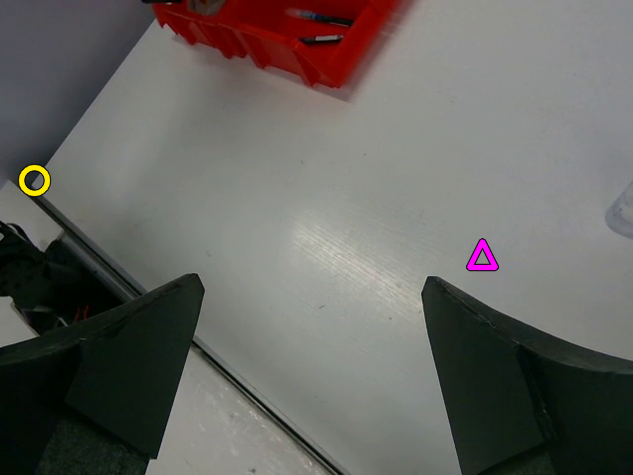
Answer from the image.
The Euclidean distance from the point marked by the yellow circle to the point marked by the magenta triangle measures 73.8 cm.
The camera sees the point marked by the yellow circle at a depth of 67.5 cm.
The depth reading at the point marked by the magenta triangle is 36.8 cm.
